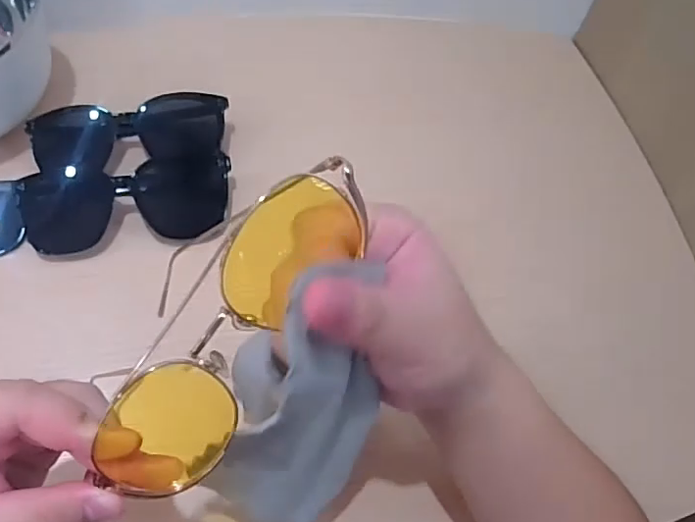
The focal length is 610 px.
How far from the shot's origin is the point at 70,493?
18.7 cm

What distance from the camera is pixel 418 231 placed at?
0.830ft

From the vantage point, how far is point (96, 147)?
401 millimetres

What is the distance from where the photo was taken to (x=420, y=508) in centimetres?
34.3

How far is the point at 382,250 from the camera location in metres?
0.239

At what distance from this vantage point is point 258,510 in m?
0.273

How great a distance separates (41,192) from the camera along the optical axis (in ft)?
1.255

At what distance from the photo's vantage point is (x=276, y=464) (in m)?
0.253

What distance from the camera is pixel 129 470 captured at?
0.199 meters
